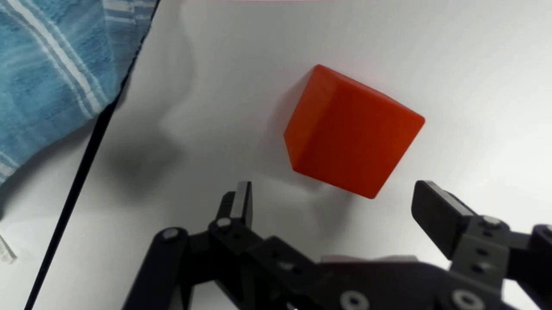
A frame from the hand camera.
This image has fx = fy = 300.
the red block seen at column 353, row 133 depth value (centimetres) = 14
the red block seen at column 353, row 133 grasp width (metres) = 0.05
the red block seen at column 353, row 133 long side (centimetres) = 7
